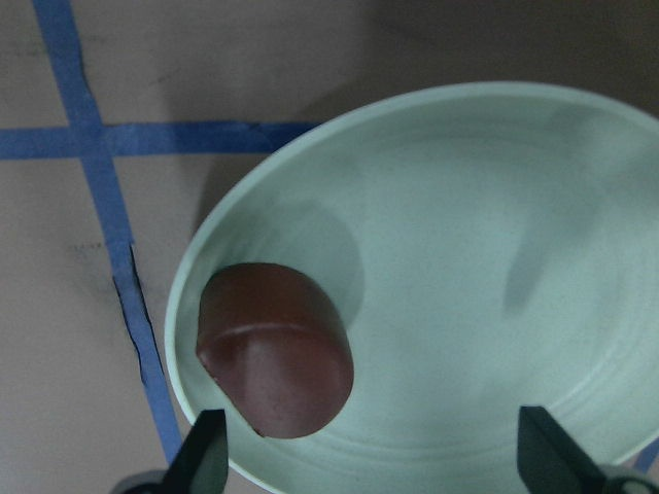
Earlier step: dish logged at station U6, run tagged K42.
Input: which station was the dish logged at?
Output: The dish was logged at station U6.
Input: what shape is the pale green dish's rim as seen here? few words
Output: Elongated oval
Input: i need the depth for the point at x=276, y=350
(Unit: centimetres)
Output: Around 14.2 cm.
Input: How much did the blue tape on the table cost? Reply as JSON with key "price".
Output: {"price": "can't tell from the photo"}
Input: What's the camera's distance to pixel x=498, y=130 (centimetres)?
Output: Around 13.9 cm.
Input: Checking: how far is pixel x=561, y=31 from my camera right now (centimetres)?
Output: Around 13.7 cm.
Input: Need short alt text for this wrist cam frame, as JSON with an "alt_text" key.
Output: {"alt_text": "Reddish-brown rounded object in a pale green dish, with blue tape on the table and dark gripper tips at the bottom edge"}
